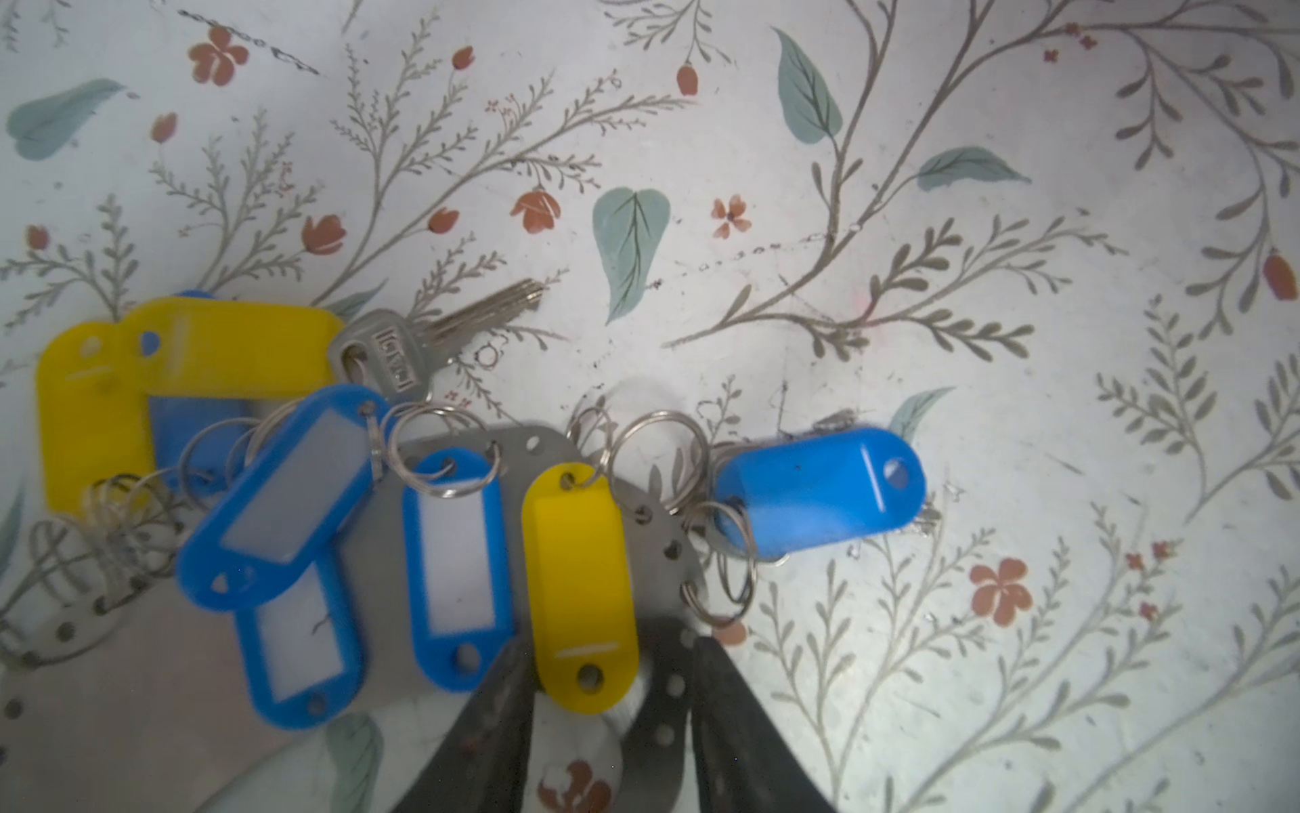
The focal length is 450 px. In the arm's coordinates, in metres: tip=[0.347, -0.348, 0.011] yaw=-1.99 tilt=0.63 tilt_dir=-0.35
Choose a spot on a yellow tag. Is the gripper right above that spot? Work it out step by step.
Yellow tag: pixel (575, 549)
Where the gripper would land: (608, 660)
Offset right in the image ≈ -0.006 m
Offset up in the image ≈ 0.021 m
Image right, in the arm's axes = (cos(yaw), sin(yaw)) = (cos(-1.99), sin(-1.99)) = (-0.407, -0.913)
Image up, in the arm's axes = (-sin(yaw), cos(yaw)) = (0.913, -0.407)
Move = offset right × image right + offset up × image up = -0.006 × (-0.407, -0.913) + 0.021 × (0.913, -0.407) = (0.022, -0.003) m
Target = tip + move = (0.347, -0.348) + (0.022, -0.003) = (0.369, -0.351) m
Length of the move = √(0.022² + (-0.003)²) = 0.022 m
Lined up (within 0.02 m)? 0.022 ≥ 0.02, so no
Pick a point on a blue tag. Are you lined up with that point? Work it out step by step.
Blue tag: pixel (828, 489)
Where the gripper would land: (608, 660)
Offset right in the image ≈ 0.049 m
Offset up in the image ≈ 0.034 m
Image right, in the arm's axes = (cos(yaw), sin(yaw)) = (cos(-1.99), sin(-1.99)) = (-0.407, -0.913)
Image up, in the arm's axes = (-sin(yaw), cos(yaw)) = (0.913, -0.407)
Move = offset right × image right + offset up × image up = 0.049 × (-0.407, -0.913) + 0.034 × (0.913, -0.407) = (0.011, -0.059) m
Target = tip + move = (0.347, -0.348) + (0.011, -0.059) = (0.358, -0.407) m
Length of the move = √(0.011² + (-0.059)²) = 0.060 m
Lined up (within 0.02 m)? 0.060 ≥ 0.02, so no
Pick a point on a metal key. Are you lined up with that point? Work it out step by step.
Metal key: pixel (386, 353)
Where the gripper would land: (608, 660)
Offset right in the image ≈ -0.054 m
Offset up in the image ≈ 0.064 m
Image right, in the arm's axes = (cos(yaw), sin(yaw)) = (cos(-1.99), sin(-1.99)) = (-0.407, -0.913)
Image up, in the arm's axes = (-sin(yaw), cos(yaw)) = (0.913, -0.407)
Move = offset right × image right + offset up × image up = -0.054 × (-0.407, -0.913) + 0.064 × (0.913, -0.407) = (0.080, 0.023) m
Target = tip + move = (0.347, -0.348) + (0.080, 0.023) = (0.427, -0.325) m
Length of the move = √(0.080² + 0.023²) = 0.083 m
Lined up (within 0.02 m)? 0.083 ≥ 0.02, so no
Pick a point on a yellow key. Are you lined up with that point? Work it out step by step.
Yellow key: pixel (97, 442)
Where the gripper would land: (608, 660)
Offset right in the image ≈ -0.120 m
Offset up in the image ≈ 0.044 m
Image right, in the arm's axes = (cos(yaw), sin(yaw)) = (cos(-1.99), sin(-1.99)) = (-0.407, -0.913)
Image up, in the arm's axes = (-sin(yaw), cos(yaw)) = (0.913, -0.407)
Move = offset right × image right + offset up × image up = -0.120 × (-0.407, -0.913) + 0.044 × (0.913, -0.407) = (0.089, 0.092) m
Target = tip + move = (0.347, -0.348) + (0.089, 0.092) = (0.436, -0.256) m
Length of the move = √(0.089² + 0.092²) = 0.128 m
Lined up (within 0.02 m)? 0.128 ≥ 0.02, so no
